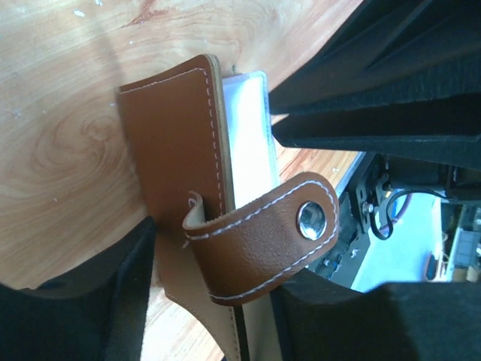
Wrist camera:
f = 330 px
Lateral offset direction of the round button near <312, 217> relative to the TCP: left or right? Tell me briefly.
Answer: Easy: right.
